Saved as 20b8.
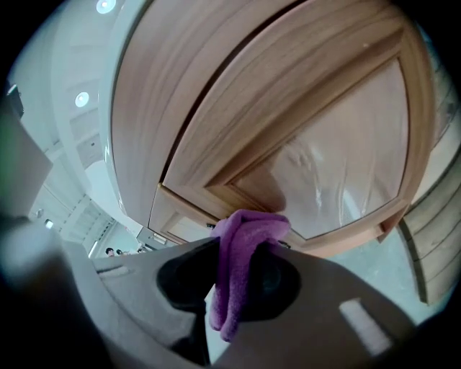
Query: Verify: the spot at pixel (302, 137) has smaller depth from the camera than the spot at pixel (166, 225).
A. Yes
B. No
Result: A. Yes
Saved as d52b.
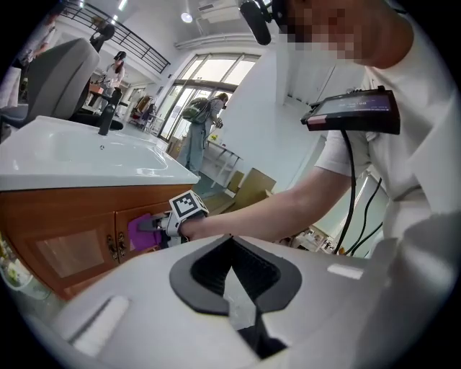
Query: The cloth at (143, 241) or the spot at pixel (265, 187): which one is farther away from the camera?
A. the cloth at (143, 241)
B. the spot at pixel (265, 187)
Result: B. the spot at pixel (265, 187)
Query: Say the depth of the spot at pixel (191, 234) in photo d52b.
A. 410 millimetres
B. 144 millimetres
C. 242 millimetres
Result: C. 242 millimetres
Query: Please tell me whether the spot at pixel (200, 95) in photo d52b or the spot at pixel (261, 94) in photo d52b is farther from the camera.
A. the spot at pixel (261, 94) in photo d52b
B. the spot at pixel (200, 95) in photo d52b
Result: B. the spot at pixel (200, 95) in photo d52b
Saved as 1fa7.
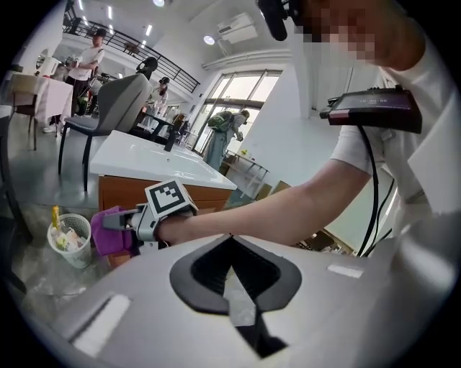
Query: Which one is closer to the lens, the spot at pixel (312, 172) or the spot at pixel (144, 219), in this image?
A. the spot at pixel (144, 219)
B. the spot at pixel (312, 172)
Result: A. the spot at pixel (144, 219)
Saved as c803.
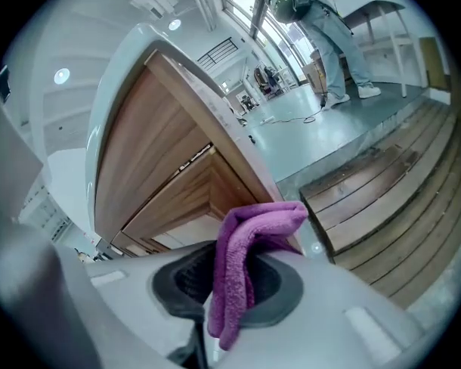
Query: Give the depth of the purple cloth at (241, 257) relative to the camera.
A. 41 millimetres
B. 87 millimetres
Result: B. 87 millimetres
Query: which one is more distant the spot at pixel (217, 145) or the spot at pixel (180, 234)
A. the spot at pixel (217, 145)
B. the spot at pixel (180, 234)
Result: B. the spot at pixel (180, 234)
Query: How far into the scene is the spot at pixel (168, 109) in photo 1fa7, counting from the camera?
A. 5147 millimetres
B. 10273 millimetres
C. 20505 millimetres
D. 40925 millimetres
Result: A. 5147 millimetres
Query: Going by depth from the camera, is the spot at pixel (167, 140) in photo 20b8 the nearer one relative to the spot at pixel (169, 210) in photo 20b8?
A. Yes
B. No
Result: A. Yes
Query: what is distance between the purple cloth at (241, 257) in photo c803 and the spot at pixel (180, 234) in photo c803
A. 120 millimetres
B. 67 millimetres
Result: A. 120 millimetres
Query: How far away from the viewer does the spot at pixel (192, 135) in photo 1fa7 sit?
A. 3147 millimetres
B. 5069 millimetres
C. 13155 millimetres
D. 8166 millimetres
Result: B. 5069 millimetres
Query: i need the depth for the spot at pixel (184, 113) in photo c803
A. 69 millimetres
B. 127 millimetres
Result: A. 69 millimetres
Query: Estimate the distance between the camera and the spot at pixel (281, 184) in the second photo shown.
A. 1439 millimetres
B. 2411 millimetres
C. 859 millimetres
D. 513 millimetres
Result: B. 2411 millimetres
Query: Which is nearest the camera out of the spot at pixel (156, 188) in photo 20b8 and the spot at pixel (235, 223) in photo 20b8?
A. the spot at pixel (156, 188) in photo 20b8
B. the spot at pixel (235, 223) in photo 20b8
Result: B. the spot at pixel (235, 223) in photo 20b8
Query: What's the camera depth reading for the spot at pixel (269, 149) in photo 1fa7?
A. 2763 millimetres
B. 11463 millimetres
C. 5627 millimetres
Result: A. 2763 millimetres
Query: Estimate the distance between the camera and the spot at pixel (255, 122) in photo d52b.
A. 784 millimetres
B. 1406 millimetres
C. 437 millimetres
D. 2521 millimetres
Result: D. 2521 millimetres
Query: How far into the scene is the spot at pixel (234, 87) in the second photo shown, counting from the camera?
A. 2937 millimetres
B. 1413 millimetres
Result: A. 2937 millimetres
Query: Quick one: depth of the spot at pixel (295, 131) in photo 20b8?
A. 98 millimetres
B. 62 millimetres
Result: B. 62 millimetres
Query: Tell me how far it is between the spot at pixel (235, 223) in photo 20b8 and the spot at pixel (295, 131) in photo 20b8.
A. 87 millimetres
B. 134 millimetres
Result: A. 87 millimetres
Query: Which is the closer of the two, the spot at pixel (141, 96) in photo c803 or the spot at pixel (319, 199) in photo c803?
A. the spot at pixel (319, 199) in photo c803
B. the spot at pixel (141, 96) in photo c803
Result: B. the spot at pixel (141, 96) in photo c803
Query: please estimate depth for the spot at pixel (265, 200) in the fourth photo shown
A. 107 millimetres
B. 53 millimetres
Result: A. 107 millimetres
